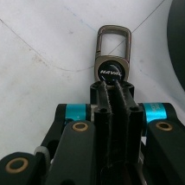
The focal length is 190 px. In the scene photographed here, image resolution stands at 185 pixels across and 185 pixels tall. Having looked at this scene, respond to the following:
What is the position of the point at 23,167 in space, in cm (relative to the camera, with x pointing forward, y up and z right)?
(5.5, -2.2, -2.0)

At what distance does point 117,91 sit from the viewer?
0.296 ft

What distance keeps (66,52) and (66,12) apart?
1.15 inches

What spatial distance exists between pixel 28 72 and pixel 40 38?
24mm

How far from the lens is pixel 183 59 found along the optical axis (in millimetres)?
102

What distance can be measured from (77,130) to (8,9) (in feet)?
0.356

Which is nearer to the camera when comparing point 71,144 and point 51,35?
point 71,144

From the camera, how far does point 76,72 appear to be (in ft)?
0.391

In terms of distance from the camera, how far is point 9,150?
0.363 feet

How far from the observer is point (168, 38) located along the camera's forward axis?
0.387ft

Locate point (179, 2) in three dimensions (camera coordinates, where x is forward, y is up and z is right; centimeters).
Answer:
(10.4, 5.0, 4.8)

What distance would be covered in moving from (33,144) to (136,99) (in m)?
0.067

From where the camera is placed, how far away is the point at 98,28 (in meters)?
0.125

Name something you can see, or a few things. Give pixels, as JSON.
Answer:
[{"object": "metal key-ring clasp", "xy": [113, 54]}]

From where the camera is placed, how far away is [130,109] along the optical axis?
0.253 ft

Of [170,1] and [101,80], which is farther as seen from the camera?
[170,1]

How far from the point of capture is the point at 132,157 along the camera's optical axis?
7.9 centimetres
